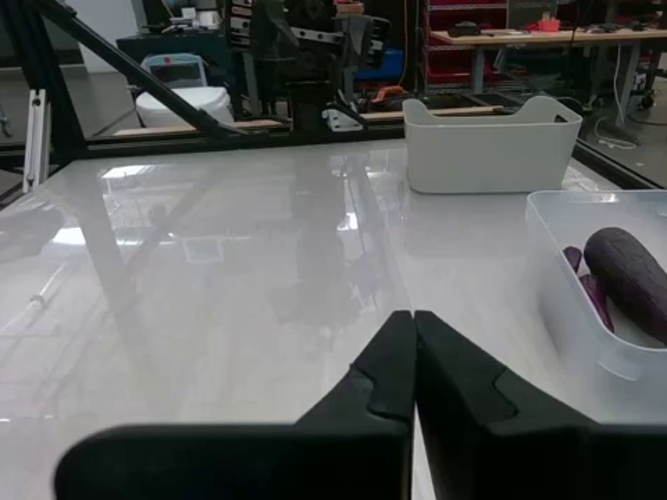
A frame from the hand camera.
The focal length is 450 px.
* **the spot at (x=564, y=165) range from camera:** 47.5 centimeters
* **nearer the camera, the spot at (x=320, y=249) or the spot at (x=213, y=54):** The spot at (x=320, y=249)
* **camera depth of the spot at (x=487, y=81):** 350.6 centimeters
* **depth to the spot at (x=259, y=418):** 26.1 centimeters
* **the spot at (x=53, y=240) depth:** 47.3 centimeters
